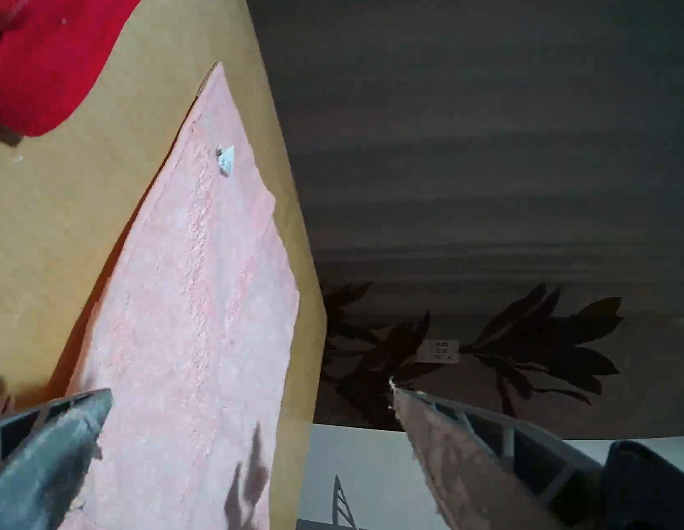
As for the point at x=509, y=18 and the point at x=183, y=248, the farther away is the point at x=509, y=18.
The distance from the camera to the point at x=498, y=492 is 7.3cm.
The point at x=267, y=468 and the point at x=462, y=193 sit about 97.3cm from each other.
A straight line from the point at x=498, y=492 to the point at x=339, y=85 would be 103.1cm long.
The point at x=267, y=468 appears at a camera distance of 41.8cm.
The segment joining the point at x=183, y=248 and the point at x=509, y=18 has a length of 91.8cm.
